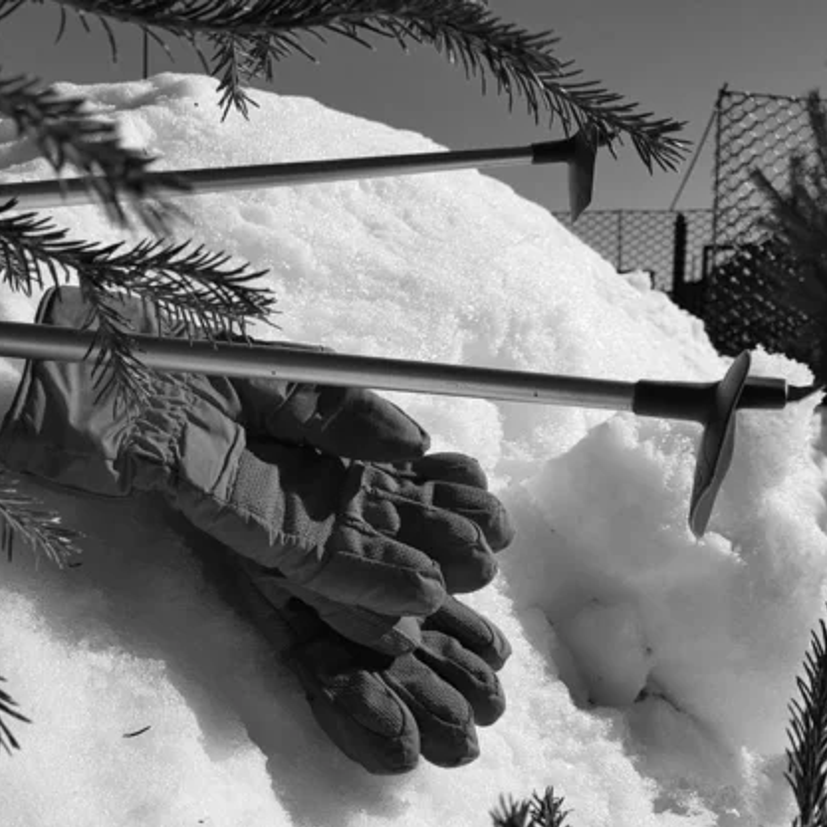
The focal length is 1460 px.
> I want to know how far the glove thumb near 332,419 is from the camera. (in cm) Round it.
79
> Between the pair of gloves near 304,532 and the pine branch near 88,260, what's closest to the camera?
pine branch
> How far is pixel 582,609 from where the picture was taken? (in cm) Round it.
94
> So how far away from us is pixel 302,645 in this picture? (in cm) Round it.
78
